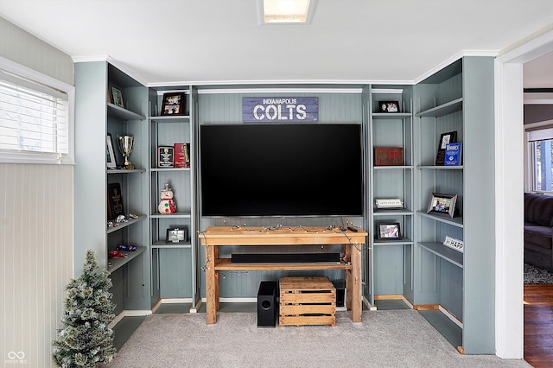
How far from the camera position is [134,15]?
1.94 metres

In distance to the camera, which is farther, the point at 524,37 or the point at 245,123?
the point at 245,123

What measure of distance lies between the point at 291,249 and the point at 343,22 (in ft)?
7.69

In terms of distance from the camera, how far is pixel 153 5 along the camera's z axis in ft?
5.98

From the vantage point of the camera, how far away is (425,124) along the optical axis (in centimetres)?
347

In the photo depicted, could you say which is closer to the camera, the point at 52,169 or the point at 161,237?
the point at 52,169

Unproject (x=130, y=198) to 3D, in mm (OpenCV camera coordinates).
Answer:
(-1558, 152, 3430)

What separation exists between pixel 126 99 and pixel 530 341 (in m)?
4.46

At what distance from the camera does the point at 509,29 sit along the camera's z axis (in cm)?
220

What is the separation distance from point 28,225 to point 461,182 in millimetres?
3549

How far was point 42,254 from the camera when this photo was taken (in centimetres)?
225

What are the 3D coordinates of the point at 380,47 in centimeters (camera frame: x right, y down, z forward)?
(80, -105, 247)

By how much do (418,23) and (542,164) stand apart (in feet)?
17.9

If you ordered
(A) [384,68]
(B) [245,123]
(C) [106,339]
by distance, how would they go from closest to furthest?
(C) [106,339], (A) [384,68], (B) [245,123]

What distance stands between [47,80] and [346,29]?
213cm

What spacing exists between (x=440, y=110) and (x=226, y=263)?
8.34 feet

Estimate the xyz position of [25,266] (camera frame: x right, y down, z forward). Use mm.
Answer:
(-1624, 534, 2086)

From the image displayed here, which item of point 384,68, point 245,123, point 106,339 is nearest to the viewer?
point 106,339

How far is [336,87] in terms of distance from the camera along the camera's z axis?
357 cm

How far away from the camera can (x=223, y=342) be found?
2814 millimetres

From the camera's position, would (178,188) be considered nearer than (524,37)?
No

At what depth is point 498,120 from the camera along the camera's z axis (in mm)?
2551

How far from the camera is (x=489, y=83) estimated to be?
2594 millimetres
